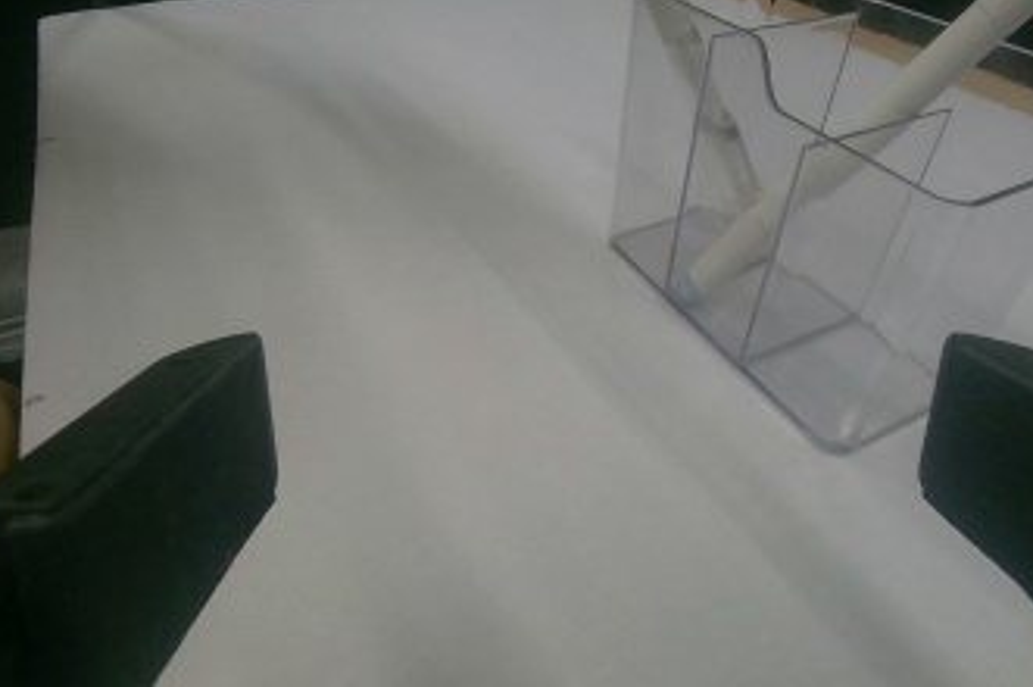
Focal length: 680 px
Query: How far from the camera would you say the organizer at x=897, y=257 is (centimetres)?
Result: 15.8 cm.
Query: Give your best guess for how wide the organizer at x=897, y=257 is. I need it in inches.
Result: Just about 5.0 in.
